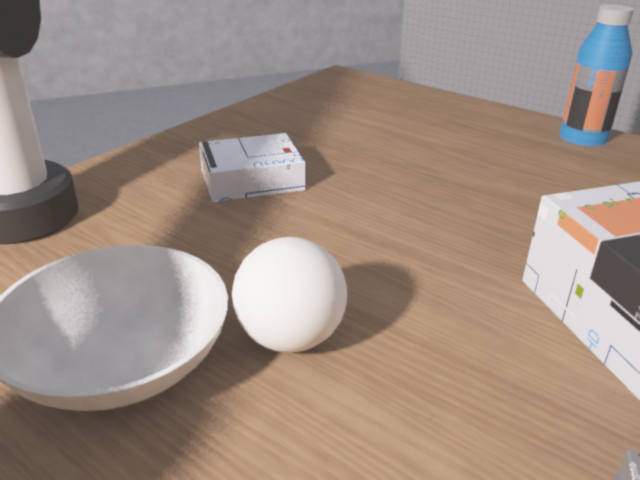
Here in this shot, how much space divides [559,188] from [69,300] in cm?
41.6

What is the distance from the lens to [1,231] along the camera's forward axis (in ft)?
1.49

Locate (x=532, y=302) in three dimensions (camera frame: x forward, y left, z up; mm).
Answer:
(413, -142, -42)

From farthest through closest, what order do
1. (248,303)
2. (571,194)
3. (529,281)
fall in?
(529,281)
(571,194)
(248,303)

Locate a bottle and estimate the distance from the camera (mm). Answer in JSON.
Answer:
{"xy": [598, 78], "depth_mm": 600}

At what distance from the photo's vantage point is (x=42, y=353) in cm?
35.4

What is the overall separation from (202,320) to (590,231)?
0.23 m

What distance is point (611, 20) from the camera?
0.58 m

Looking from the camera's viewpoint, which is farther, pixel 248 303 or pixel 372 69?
pixel 372 69

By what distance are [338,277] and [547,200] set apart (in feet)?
0.49

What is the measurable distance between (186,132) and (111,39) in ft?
8.66

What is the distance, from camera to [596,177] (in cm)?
57.4

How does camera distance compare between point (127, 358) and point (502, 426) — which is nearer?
point (502, 426)

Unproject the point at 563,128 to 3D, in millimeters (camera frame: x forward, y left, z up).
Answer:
(649, -255, 117)

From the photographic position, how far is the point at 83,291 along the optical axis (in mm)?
389

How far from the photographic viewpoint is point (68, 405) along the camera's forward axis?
0.967ft

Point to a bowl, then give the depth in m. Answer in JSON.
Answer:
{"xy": [108, 326], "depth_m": 0.381}

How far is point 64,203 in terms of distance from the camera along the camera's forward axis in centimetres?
47.7

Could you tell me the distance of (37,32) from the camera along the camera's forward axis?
1.425 feet
